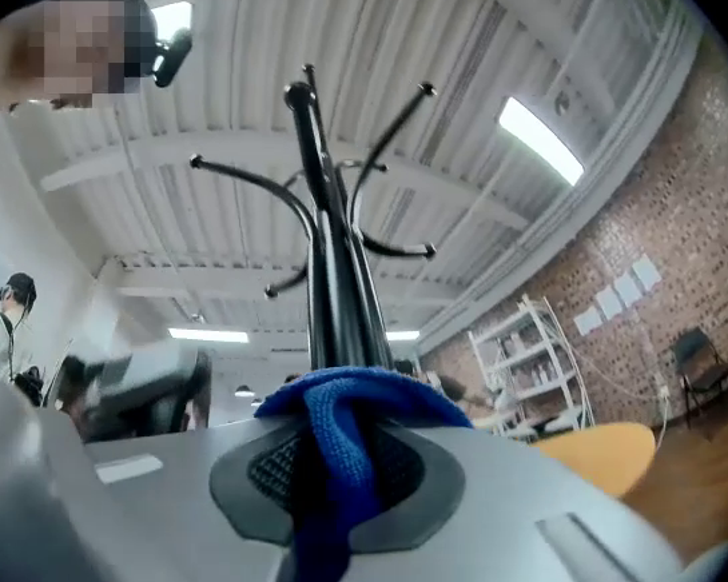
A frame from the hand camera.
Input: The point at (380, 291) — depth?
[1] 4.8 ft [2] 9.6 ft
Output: 2
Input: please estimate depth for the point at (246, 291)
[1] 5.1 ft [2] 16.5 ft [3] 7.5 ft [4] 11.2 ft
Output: 3
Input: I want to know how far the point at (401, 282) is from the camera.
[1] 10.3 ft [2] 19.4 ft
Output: 1
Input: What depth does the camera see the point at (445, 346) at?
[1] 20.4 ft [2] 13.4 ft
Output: 2
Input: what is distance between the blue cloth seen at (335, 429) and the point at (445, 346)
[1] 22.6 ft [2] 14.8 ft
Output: 2
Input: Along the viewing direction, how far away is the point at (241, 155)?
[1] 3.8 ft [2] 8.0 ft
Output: 1
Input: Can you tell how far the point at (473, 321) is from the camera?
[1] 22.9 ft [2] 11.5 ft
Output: 2
